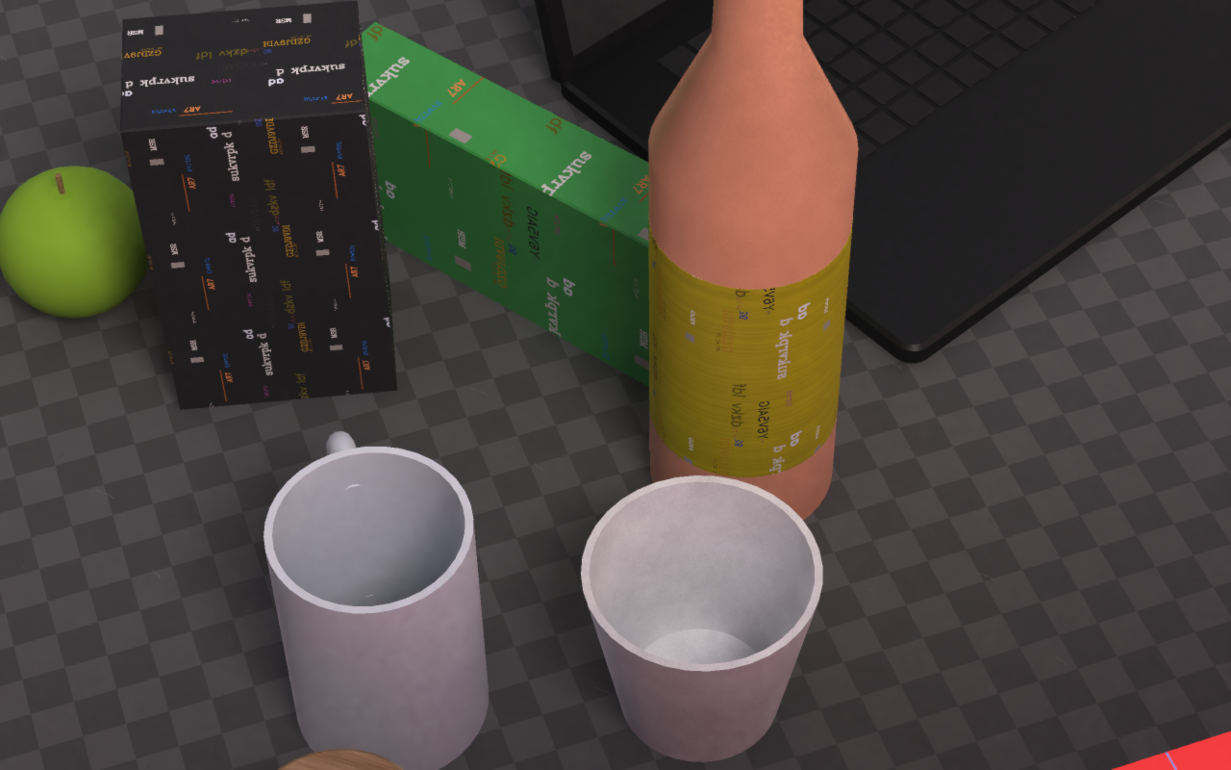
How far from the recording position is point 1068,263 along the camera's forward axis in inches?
46.09

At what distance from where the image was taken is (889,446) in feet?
3.625

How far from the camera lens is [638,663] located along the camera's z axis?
94.7 centimetres

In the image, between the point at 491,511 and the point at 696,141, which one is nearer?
the point at 696,141

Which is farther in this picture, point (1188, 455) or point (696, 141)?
point (1188, 455)

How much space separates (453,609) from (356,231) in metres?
0.183

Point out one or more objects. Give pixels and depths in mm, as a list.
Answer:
- mug [372,555]: 1012 mm

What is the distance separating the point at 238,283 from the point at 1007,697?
1.139 ft

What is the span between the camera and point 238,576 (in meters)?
1.066

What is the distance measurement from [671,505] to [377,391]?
18.3 centimetres

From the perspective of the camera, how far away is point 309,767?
88.8 centimetres

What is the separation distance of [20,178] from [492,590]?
1.064ft

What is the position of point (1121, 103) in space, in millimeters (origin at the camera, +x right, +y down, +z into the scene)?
(234, -130, 1219)

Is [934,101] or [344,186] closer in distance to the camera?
[344,186]

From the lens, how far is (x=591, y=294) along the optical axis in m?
1.108

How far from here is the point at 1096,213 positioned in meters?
1.174

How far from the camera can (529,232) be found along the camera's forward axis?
1.107m

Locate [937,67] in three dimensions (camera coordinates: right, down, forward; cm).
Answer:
(15.0, -14.8, 123.6)
